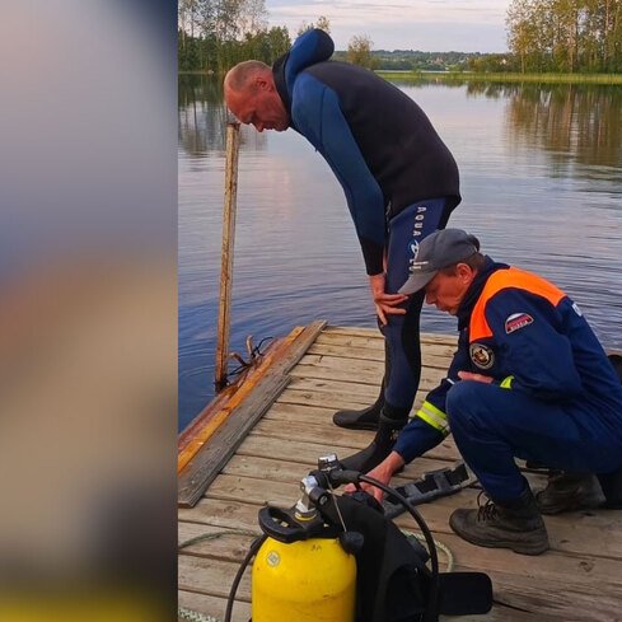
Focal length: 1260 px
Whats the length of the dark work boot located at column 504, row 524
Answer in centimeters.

Around 29 centimetres

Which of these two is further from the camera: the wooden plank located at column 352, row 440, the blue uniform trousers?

The wooden plank

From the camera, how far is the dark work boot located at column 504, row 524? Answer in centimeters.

Around 389 centimetres

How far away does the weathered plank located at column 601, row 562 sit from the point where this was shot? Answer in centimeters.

Around 380 centimetres

